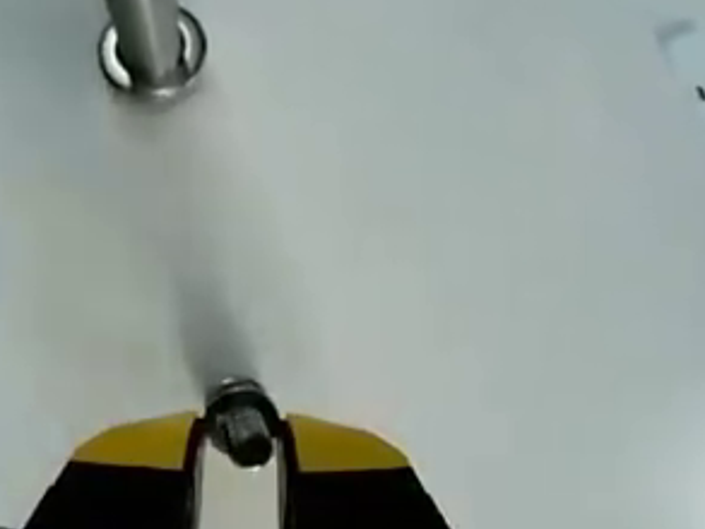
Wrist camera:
less depth (the large bolt at (145, 8) vs the spot at (552, 210)) = large bolt at (145, 8)
farther from camera (the spot at (583, 330) vs the spot at (263, 357)) = spot at (583, 330)
straight-line distance the large bolt at (145, 8) to the spot at (263, 357) (millimeters) = 112
the spot at (617, 212) camera distance (millimeters) = 212
d(the spot at (583, 330), the spot at (95, 397)) (millimeters) = 187
